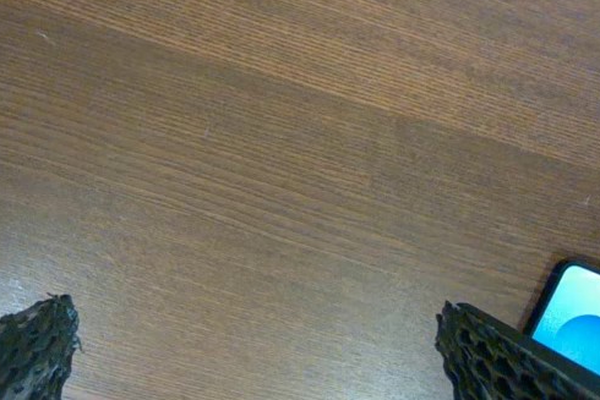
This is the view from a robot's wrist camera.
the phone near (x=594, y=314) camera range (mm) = 265
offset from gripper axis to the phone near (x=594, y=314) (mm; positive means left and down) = -223, 126
